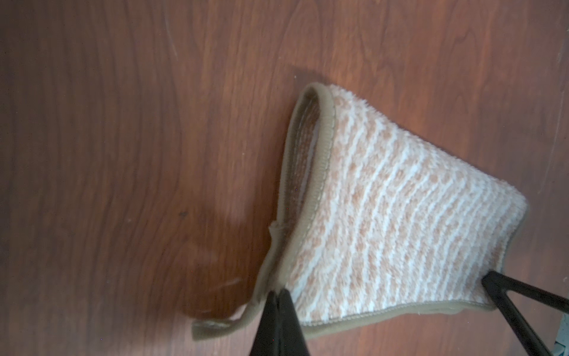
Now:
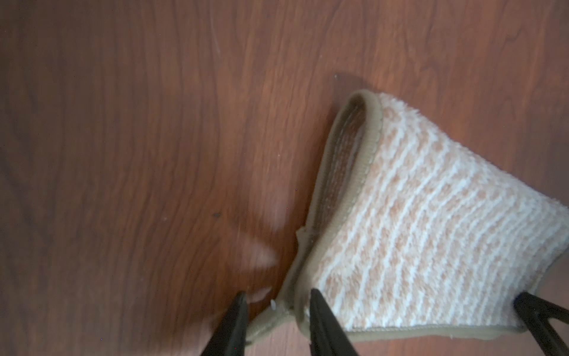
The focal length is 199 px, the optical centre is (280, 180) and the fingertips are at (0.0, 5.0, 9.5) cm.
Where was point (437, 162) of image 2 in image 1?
[387, 149]
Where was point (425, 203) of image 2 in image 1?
[383, 189]
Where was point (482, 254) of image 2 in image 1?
[441, 235]
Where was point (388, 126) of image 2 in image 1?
[341, 112]
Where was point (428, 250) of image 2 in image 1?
[390, 234]
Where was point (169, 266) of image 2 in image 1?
[137, 267]
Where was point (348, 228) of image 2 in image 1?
[323, 218]
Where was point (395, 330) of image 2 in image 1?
[369, 315]
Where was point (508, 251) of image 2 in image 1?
[468, 231]
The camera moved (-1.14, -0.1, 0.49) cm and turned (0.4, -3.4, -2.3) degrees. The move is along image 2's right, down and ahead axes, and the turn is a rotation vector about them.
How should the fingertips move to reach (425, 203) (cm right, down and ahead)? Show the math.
Same point in image 1: (383, 189)
Lens distortion: small
Without the rotation = (383, 189) rotated by (-0.4, 3.4, 2.3) degrees = (398, 195)
Parallax in x = 398 - 425 = -27 px
Pixels from centre = 398 - 280 = 118 px
Depth = (focal length · move right - pixels from centre · move ahead) / parallax = (199 · (-1.14) - 118 · 0.49) / (-27) = (-226.86 - 57.82) / (-27) = -284.68 / (-27) = 10.5 cm
Right of the camera = (x - centre x) · depth / focal length = (425 - 280) · 10.5 / 199 = 7.7 cm
Down from the camera = (y - centre y) · depth / focal length = (203 - 180) · 10.5 / 199 = 1.2 cm
From the fingertips = (right, down, depth) - fingertips = (7.7, 1.2, 10.5) - (0.0, 5.0, 9.5) = (7.7, -3.8, 1.0) cm
Would closing now pinch that exact spot? no
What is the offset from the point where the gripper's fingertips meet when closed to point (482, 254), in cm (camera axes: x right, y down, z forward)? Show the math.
Same point in image 1: (441, 235)
Lens distortion: small
Without the rotation = (441, 235) rotated by (-0.4, 3.4, 2.3) degrees = (459, 246)
Parallax in x = 459 - 482 = -23 px
Pixels from centre = 459 - 280 = 179 px
Depth = (focal length · move right - pixels from centre · move ahead) / parallax = (199 · (-1.14) - 179 · 0.49) / (-23) = (-226.86 - 87.71) / (-23) = -314.57 / (-23) = 13.7 cm
Right of the camera ≈ 13.9 cm
Down from the camera ≈ 4.8 cm
From the fingertips = (right, down, depth) - fingertips = (13.9, 4.8, 13.7) - (0.0, 5.0, 9.5) = (13.9, -0.2, 4.2) cm
Would closing now pinch that exact spot? no
